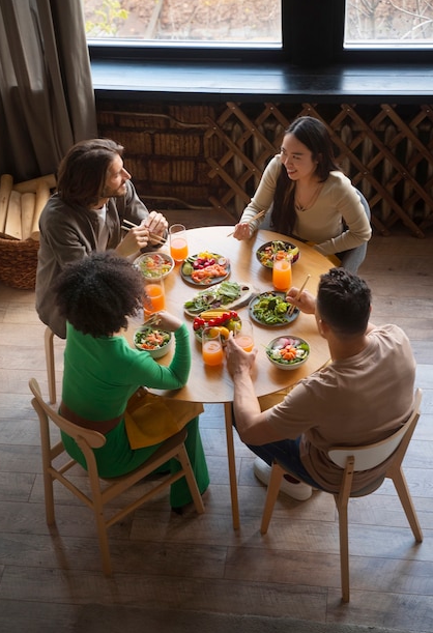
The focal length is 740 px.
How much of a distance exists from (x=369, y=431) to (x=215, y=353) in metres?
0.59

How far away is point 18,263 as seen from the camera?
3839 millimetres

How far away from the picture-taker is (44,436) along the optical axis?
8.68 feet

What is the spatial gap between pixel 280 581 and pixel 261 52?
2.86 m

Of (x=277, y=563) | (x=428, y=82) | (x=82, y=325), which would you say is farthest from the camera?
(x=428, y=82)

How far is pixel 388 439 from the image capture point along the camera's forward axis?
220 centimetres

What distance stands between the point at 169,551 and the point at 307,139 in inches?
65.2

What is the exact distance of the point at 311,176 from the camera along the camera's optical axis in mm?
2992

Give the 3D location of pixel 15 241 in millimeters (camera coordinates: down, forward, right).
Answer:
(-378, 3743, -1020)

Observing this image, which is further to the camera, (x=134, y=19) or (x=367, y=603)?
(x=134, y=19)

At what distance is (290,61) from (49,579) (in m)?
2.98

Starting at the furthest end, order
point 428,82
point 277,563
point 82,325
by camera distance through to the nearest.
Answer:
point 428,82, point 277,563, point 82,325

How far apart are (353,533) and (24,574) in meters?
1.23

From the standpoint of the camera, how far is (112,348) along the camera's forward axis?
225 cm

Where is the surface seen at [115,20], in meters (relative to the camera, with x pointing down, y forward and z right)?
(-1.69, 4.20, -0.57)

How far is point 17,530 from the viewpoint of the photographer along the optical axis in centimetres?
285

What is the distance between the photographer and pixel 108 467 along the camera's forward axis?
8.16 feet

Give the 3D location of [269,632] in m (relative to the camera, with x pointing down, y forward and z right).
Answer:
(1.06, 2.49, 0.18)

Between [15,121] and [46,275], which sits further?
[15,121]

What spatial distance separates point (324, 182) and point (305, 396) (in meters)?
1.15

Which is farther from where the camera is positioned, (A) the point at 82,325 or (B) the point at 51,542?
(B) the point at 51,542

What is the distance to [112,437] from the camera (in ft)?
8.05

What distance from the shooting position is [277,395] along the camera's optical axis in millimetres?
2689
